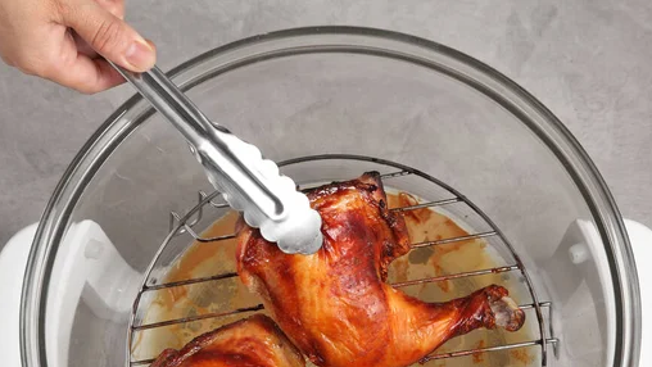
How far is the metal tongs at pixel (235, 168) from where the picture was taken in mm? Digits only. -> 664
